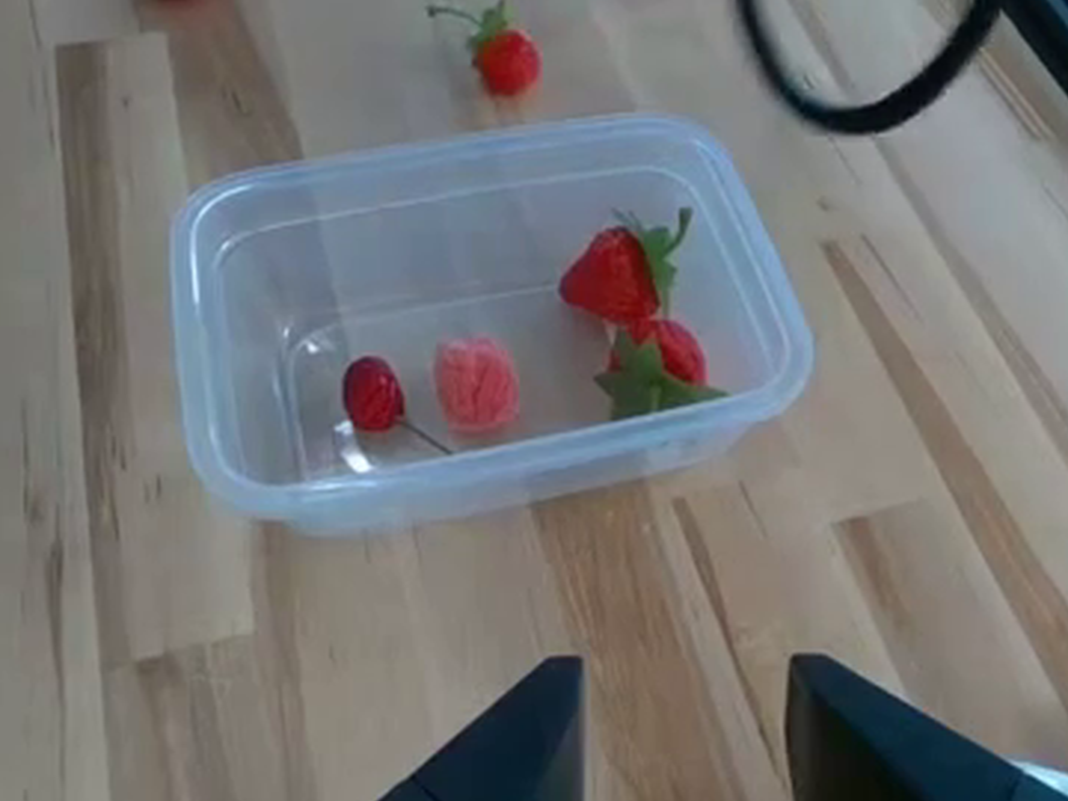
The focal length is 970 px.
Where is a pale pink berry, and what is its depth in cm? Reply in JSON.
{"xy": [476, 384], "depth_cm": 30.9}
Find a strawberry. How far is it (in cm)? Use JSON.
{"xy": [612, 274], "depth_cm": 32.9}
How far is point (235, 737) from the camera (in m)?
0.27
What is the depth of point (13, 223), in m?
0.34
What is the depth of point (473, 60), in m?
0.40
